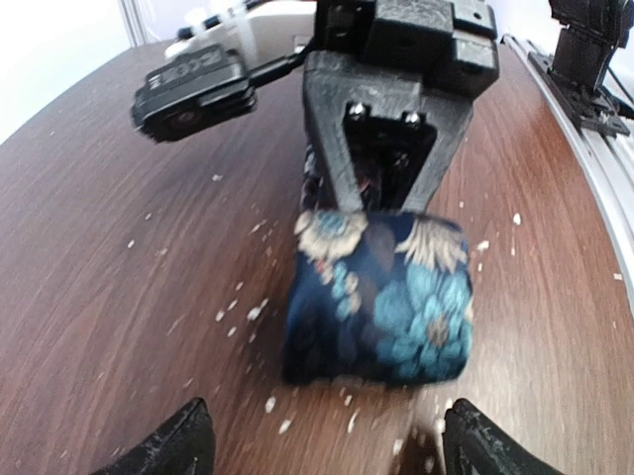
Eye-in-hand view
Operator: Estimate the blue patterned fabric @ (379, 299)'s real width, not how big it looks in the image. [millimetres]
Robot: Probably around 44 mm.
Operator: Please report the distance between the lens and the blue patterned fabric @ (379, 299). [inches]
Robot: That's 2.9 in.
